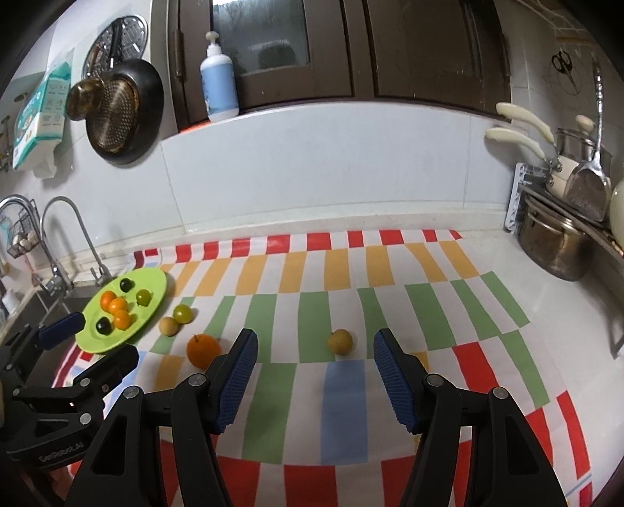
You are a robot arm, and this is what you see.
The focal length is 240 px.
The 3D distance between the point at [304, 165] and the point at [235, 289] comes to 235 mm.
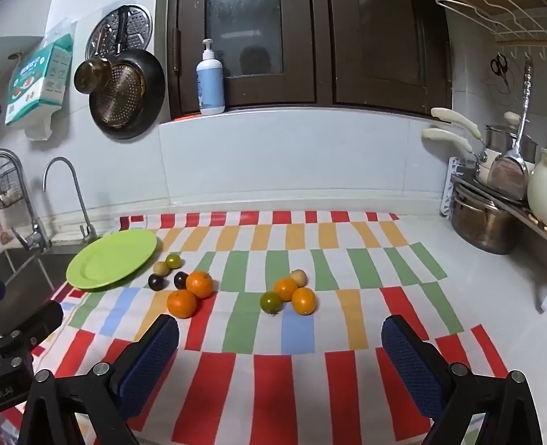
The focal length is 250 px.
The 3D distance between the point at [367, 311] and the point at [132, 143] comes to 612 mm.
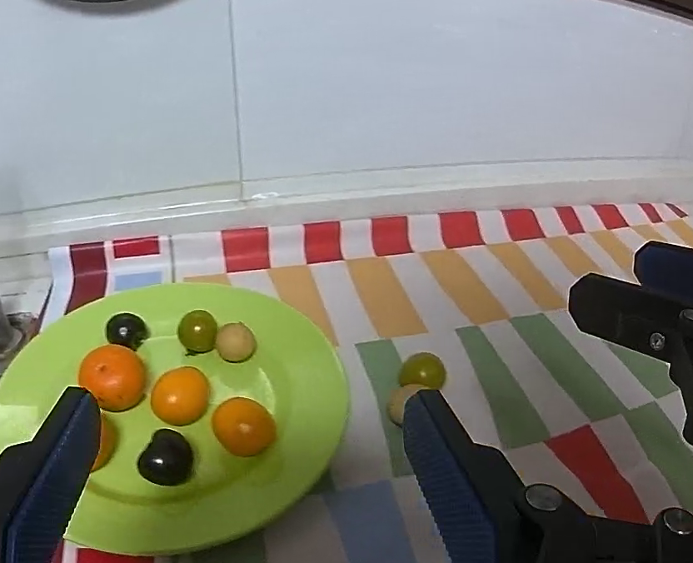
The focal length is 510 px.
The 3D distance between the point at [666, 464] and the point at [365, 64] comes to 381 mm.
